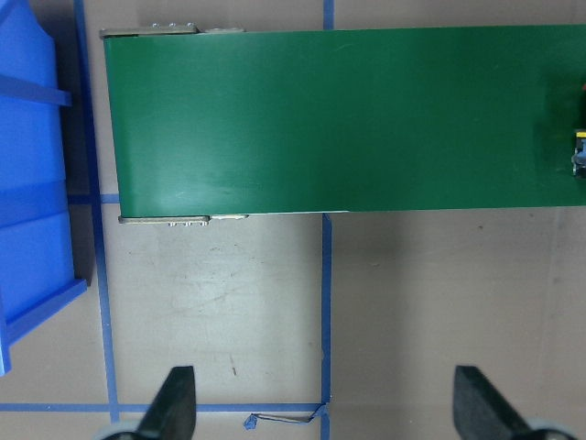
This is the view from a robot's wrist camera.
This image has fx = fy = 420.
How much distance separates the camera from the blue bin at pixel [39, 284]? roughly 385 millimeters
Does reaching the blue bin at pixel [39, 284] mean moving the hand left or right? left
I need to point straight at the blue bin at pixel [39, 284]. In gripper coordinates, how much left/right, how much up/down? left 247 millimeters / down 25 millimeters
